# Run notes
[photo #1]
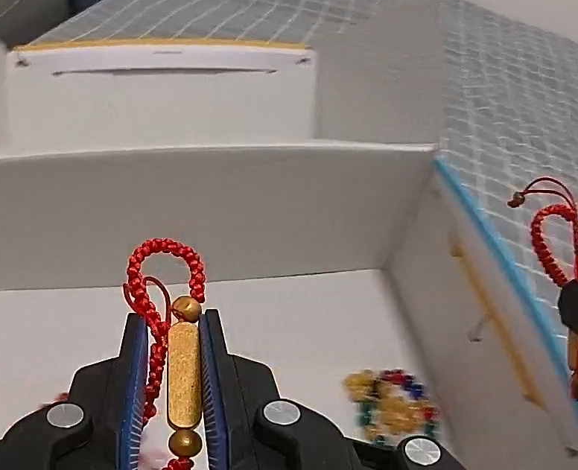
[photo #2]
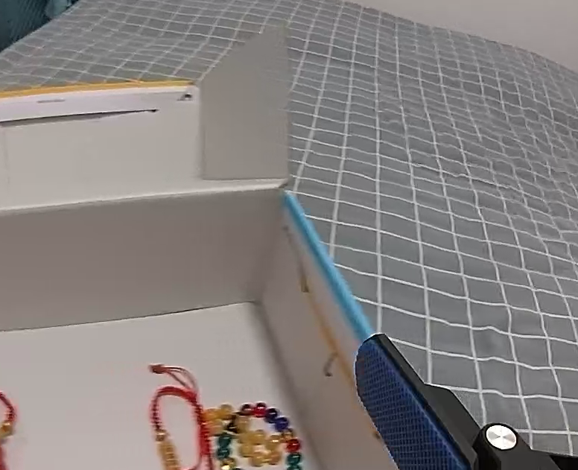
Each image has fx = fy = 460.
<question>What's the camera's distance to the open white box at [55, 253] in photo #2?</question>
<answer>The open white box at [55, 253] in photo #2 sits about 26.9 cm away.</answer>
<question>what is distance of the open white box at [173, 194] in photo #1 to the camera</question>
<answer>It's about 26.7 cm away.</answer>
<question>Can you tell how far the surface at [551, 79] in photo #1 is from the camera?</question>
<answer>Depth: 83.8 cm.</answer>
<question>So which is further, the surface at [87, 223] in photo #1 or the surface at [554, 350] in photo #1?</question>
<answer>That's the surface at [87, 223] in photo #1.</answer>
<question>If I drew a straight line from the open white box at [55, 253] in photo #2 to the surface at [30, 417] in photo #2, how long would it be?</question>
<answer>Around 11.6 cm, point to point.</answer>
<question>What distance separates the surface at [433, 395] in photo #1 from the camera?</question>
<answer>About 30.0 cm from the camera.</answer>
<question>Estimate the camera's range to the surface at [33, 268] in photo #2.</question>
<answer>The depth is 26.9 cm.</answer>
